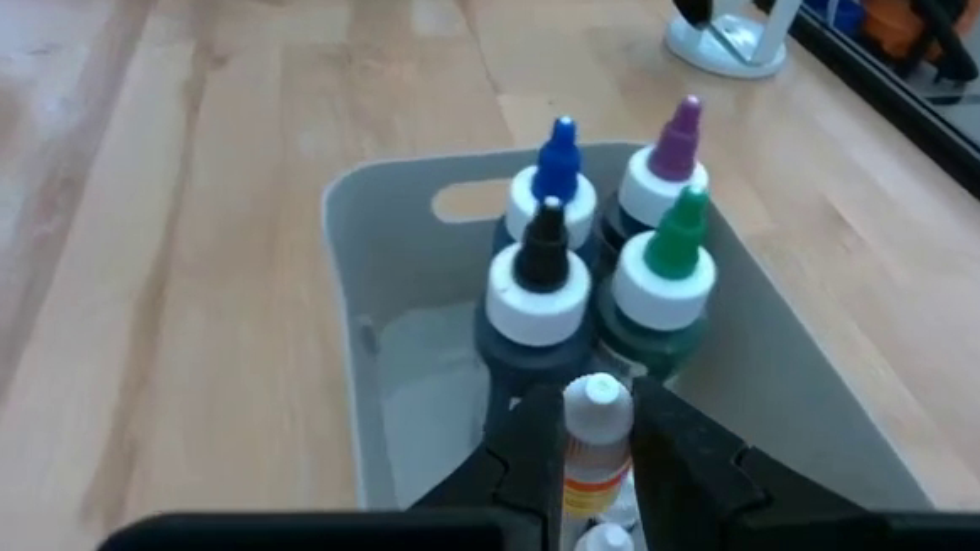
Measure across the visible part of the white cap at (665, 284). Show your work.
Actual span ≈ 2.7 cm
Endpoints: (617, 268), (708, 299)
Span in pixels = √((708 - 617)² + (299 - 268)²) = 96 px
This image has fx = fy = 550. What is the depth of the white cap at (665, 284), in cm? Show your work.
Distance = focal length × actual span / span in pixels = 550 × 2.7 / 96 = 15.5 cm
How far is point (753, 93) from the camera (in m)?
0.430
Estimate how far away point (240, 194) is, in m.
0.295
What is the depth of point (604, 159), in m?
0.219
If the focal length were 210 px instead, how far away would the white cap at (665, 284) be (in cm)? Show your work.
Distance = focal length × actual span / span in pixels = 210 × 2.7 / 96 = 5.9 cm
